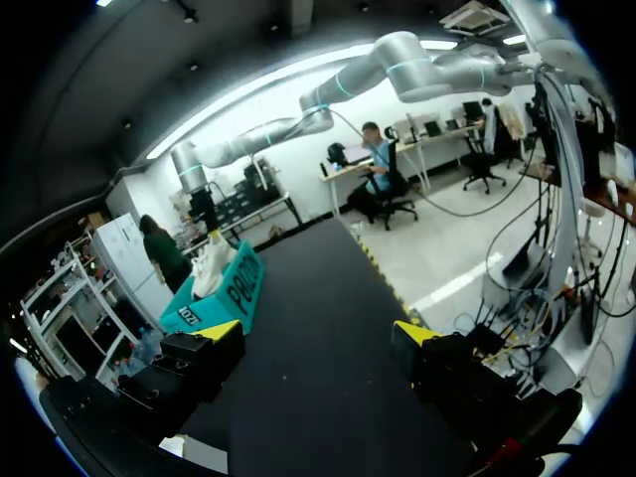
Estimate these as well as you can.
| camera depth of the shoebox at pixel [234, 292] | 57cm |
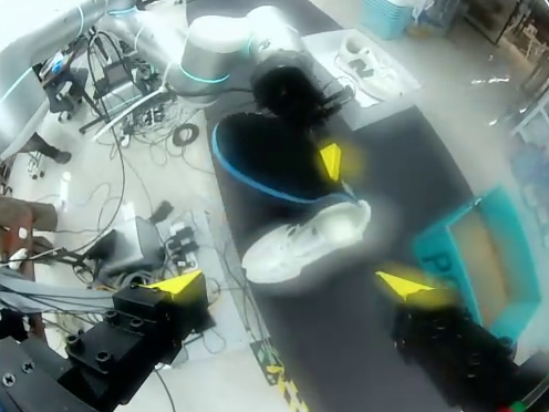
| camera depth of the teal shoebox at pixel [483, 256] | 47cm |
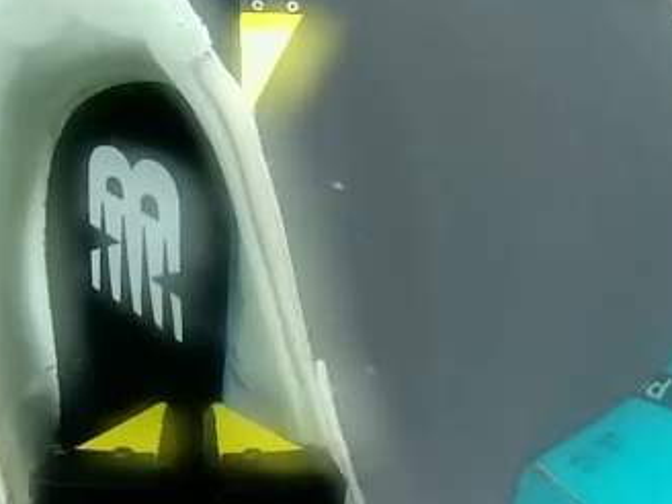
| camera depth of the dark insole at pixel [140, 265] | 12cm |
